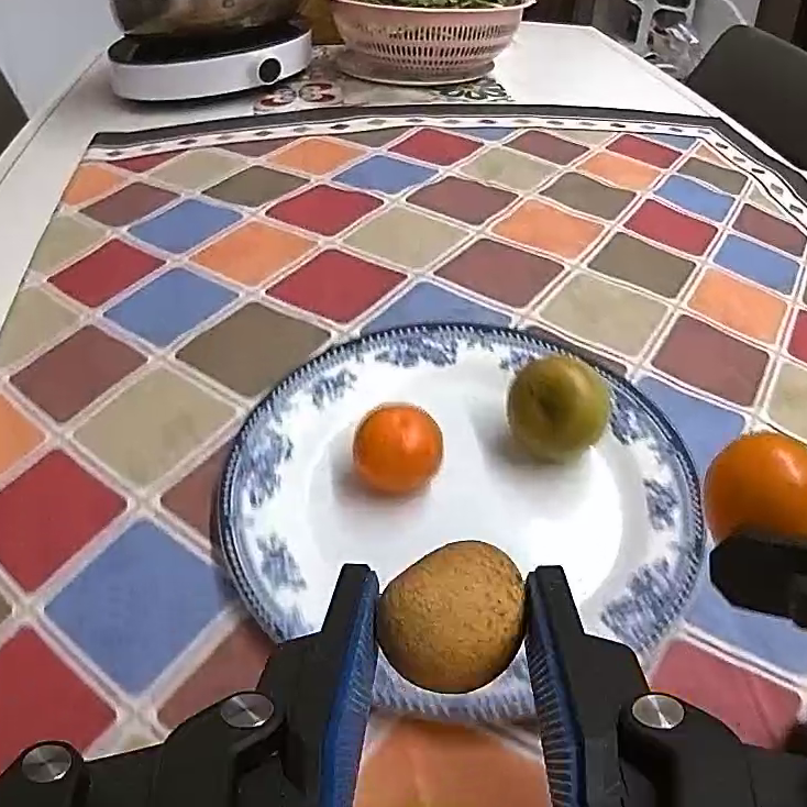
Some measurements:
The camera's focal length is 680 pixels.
### With the origin at the green fruit at <559, 407> and x increasing to the right in the image, is the mandarin at <396, 449>'s x coordinate positive or negative?
Negative

### Would a student be correct in claiming the camera is closer to the rough tan fruit at <451, 630> than to the mandarin at <396, 449>?
Yes

### Suppose a person claims the rough tan fruit at <451, 630> is closer to the lens than the mandarin at <396, 449>. Is that person wrong or right?
Right

### Suppose each object is pasted where the other one was. Is the mandarin at <396, 449> now to the left or right of the green fruit at <559, 407>?
Right

### Which side should I shove the blue-and-white plate at <663, 471> from, right or left, so it slides out of the frame across the closer side edge?
Left

### Sorting detections by x ascending, would the blue-and-white plate at <663, 471> come after or before an object sitting exactly at the image centre?
After

